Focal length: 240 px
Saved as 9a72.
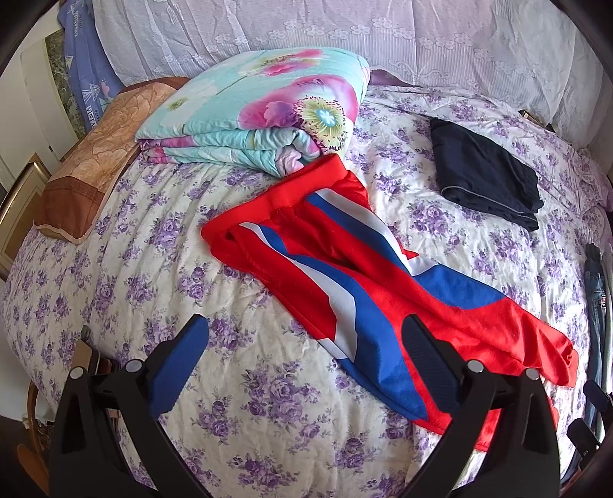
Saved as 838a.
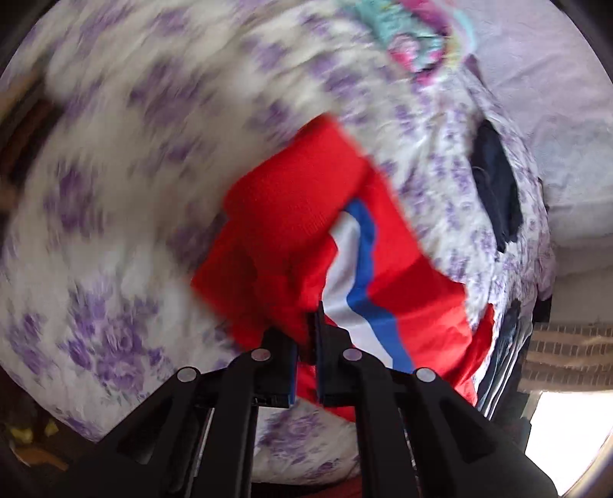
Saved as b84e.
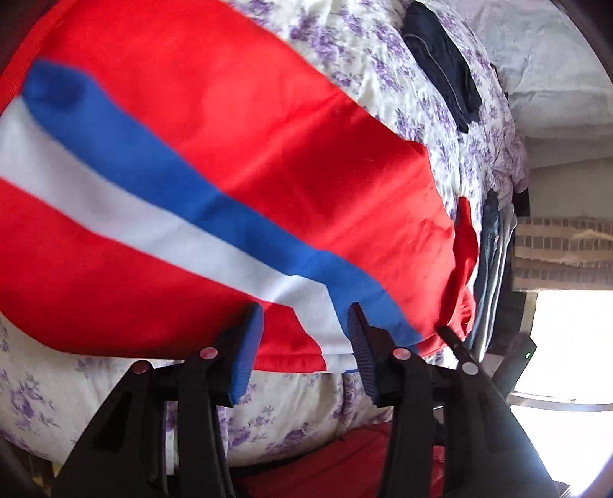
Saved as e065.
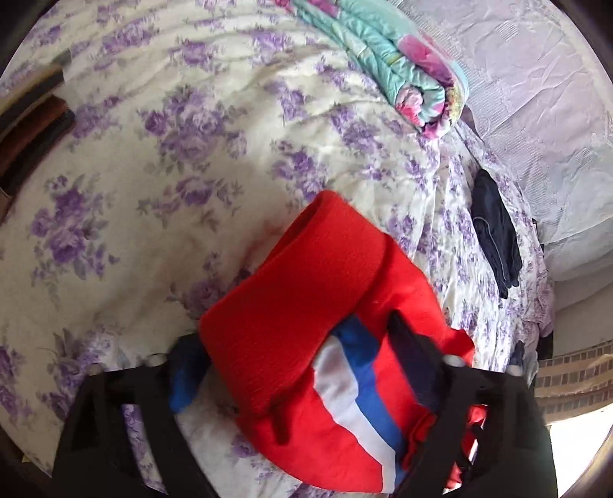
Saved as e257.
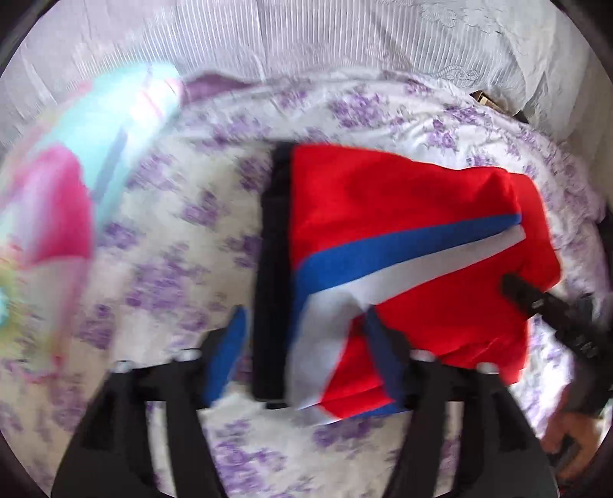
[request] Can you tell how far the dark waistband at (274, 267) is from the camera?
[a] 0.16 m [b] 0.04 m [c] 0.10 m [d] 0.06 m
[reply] [a]
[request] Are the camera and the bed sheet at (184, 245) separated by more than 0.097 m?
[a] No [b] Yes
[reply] [b]
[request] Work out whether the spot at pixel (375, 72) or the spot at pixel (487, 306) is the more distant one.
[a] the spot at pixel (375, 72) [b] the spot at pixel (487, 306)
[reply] [a]
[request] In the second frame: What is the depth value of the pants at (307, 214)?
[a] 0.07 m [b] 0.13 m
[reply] [b]
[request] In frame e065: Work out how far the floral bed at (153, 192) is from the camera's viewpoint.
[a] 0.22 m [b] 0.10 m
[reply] [b]
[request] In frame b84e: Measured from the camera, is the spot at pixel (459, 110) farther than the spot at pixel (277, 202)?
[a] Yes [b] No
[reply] [a]
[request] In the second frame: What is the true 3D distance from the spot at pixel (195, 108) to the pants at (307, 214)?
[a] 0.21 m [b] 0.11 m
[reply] [b]
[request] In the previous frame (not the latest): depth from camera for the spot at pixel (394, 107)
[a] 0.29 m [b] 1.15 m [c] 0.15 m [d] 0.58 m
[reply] [a]
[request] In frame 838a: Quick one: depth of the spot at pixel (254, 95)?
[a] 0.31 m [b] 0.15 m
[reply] [b]
